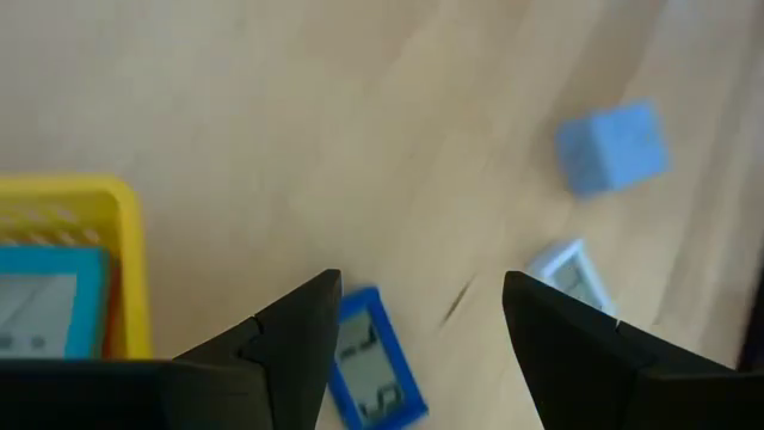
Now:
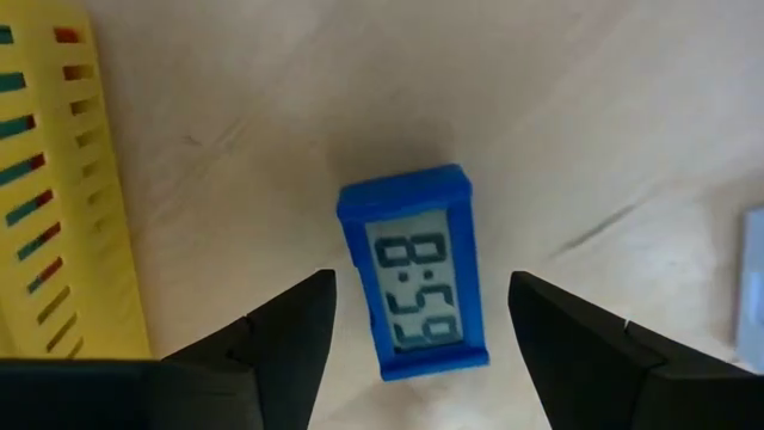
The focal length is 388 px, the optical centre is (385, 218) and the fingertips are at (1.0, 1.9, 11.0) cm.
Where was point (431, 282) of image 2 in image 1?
[373, 362]
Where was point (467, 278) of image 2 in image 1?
[394, 352]
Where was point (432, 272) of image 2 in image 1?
[371, 355]
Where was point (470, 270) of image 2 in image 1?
[394, 345]
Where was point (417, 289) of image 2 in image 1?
[366, 369]
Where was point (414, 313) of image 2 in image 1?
[369, 388]
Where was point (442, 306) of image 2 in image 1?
[385, 378]
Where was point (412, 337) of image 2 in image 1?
[373, 410]
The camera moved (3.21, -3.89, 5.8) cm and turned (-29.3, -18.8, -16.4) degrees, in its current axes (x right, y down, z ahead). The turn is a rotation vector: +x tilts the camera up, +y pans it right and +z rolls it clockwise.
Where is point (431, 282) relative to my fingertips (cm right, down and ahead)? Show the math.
In image 1: (373, 362)
Lens distortion: small
Without the rotation = (373, 362) rotated by (29.3, 18.8, 16.4) degrees = (491, 169)
Disparity in y = 169 - 282 = -113 px
Pixels from centre = 169 - 218 = -49 px
Depth = (focal length * move down - pixels from centre * move ahead) / disparity = (388 * (-3.89) - (-49) * 5.8) / (-113) = (-1509.32 - (-284.2)) / (-113) = -1225.12 / (-113) = 10.8 cm
Right of the camera = (x - centre x) * depth / focal length = (431 - 385) * 10.8 / 388 = 1.3 cm
Down from the camera = (y - centre y) * depth / focal length = (282 - 218) * 10.8 / 388 = 1.8 cm
From the fingertips = (right, down, depth) - fingertips = (1.3, 1.8, 10.8) - (1.0, 1.9, 11.0) = (0.3, -0.1, -0.2) cm
If I closed now, would that point be between the fingertips? yes
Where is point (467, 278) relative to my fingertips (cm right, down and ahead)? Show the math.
In image 1: (394, 352)
Lens distortion: small
Without the rotation = (394, 352) rotated by (29.3, 18.8, 16.4) degrees = (514, 166)
Disparity in y = 166 - 278 = -112 px
Pixels from centre = 166 - 218 = -52 px
Depth = (focal length * move down - pixels from centre * move ahead) / disparity = (388 * (-3.89) - (-52) * 5.8) / (-112) = (-1509.32 - (-301.6)) / (-112) = -1207.72 / (-112) = 10.8 cm
Right of the camera = (x - centre x) * depth / focal length = (467 - 385) * 10.8 / 388 = 2.3 cm
Down from the camera = (y - centre y) * depth / focal length = (278 - 218) * 10.8 / 388 = 1.7 cm
From the fingertips = (right, down, depth) - fingertips = (2.3, 1.7, 10.8) - (1.0, 1.9, 11.0) = (1.3, -0.2, -0.2) cm
If I closed now, would that point be between the fingertips? yes
